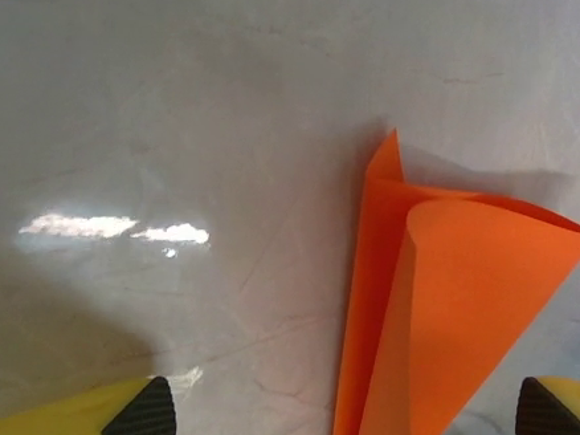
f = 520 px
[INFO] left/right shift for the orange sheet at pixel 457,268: 2.7 cm to the right
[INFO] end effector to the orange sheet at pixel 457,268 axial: 3.5 cm
